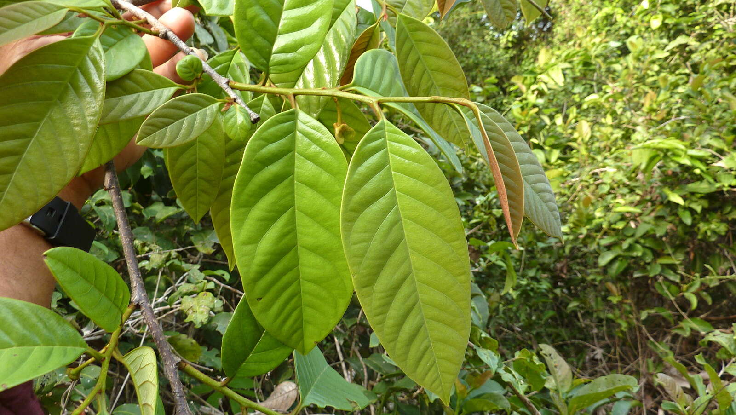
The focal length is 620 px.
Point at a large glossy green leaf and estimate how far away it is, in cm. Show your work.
Position in the image: (409, 255)
Endpoints: (378, 123), (445, 401)
Size in the image = sqrt((445 - 378)**2 + (401 - 123)**2) = 286 px
Actual size ~ 15.0 cm
Distance from the camera = focal length * actual size / size in the image = 620 * 15.0 / 286 = 32.5 cm
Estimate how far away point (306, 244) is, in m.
0.339
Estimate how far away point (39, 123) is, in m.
0.336
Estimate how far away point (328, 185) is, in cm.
33.8
